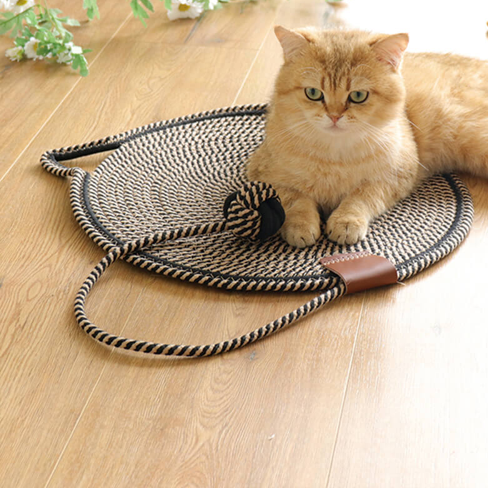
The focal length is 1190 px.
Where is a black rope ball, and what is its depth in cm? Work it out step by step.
Location: (253, 211)
Endpoints: (224, 212), (283, 210)
Apparent span = sqrt((283 - 224)**2 + (212 - 210)**2) = 59 px
True span ~ 5.3 cm
Distance = focal length * true span / apparent span = 1190 * 5.3 / 59 = 106.9 cm
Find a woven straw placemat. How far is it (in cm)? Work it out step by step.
Location: (189, 217)
Endpoints: (45, 167), (454, 245)
Apparent span = sqrt((454 - 45)**2 + (245 - 167)**2) = 416 px
True span ~ 38.9 cm
Distance = focal length * true span / apparent span = 1190 * 38.9 / 416 = 111.3 cm
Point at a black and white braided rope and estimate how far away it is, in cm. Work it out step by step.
Location: (184, 348)
Endpoints: (75, 297), (340, 295)
Apparent span = sqrt((340 - 75)**2 + (297 - 295)**2) = 265 px
True span ~ 21.8 cm
Distance = focal length * true span / apparent span = 1190 * 21.8 / 265 = 97.9 cm
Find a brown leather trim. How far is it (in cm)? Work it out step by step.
Location: (361, 270)
Endpoints: (319, 261), (397, 276)
Apparent span = sqrt((397 - 319)**2 + (276 - 261)**2) = 79 px
True span ~ 6.8 cm
Distance = focal length * true span / apparent span = 1190 * 6.8 / 79 = 102.4 cm
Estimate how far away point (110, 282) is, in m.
1.037
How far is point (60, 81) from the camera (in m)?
1.372
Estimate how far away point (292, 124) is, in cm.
108.4
